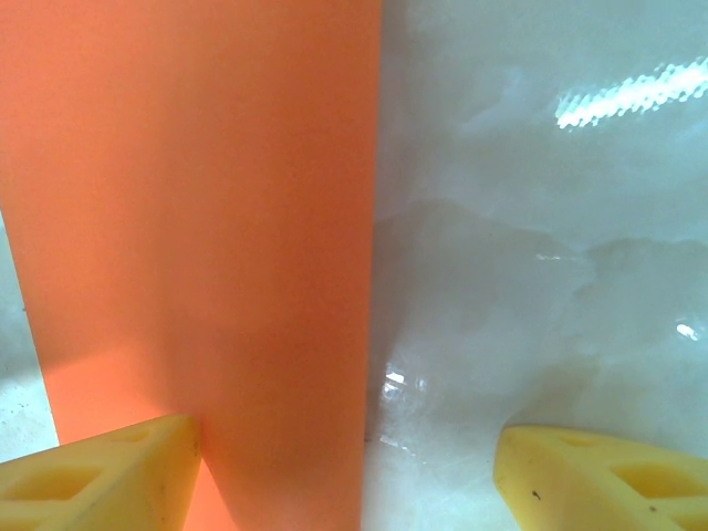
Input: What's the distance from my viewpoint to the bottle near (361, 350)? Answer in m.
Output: I can't see the bottle here.
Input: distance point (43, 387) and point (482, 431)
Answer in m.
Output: 0.104 meters
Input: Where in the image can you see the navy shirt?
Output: I'd need a view that shows the navy shirt, and this one doesn't.
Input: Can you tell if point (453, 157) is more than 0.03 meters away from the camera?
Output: Yes
